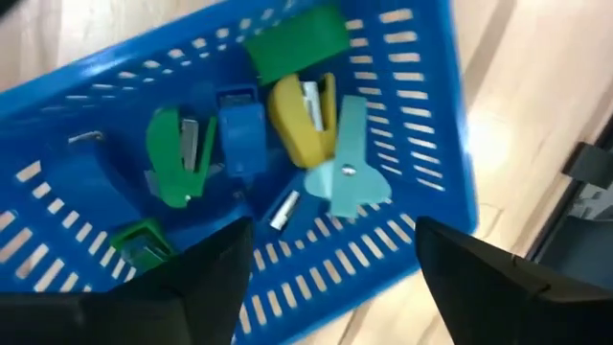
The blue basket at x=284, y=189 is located 4.5 cm from the end effector's fingertips.
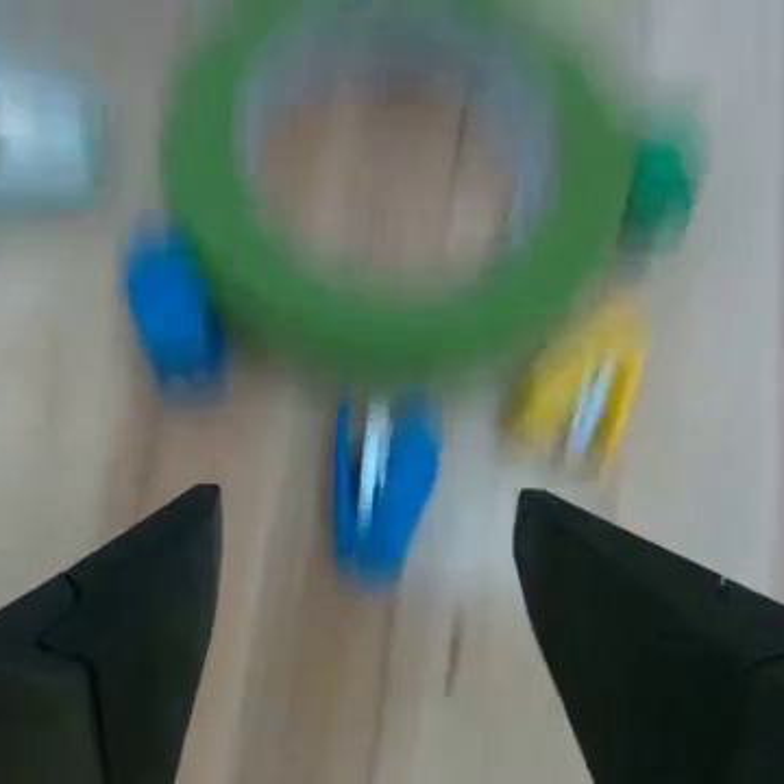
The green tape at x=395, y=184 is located 12.5 cm from the end effector's fingertips.
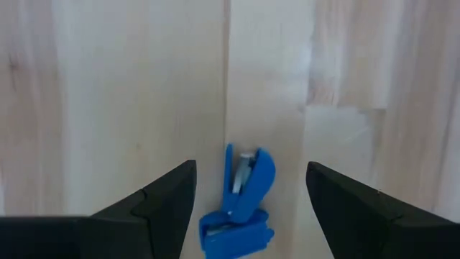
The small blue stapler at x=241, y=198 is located 2.0 cm from the end effector's fingertips.
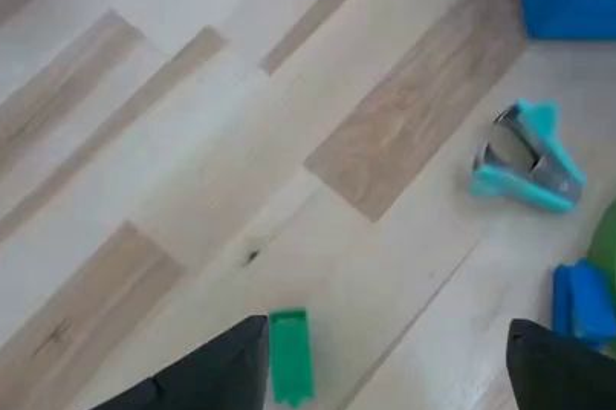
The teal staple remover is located 15.9 cm from the end effector's fingertips.
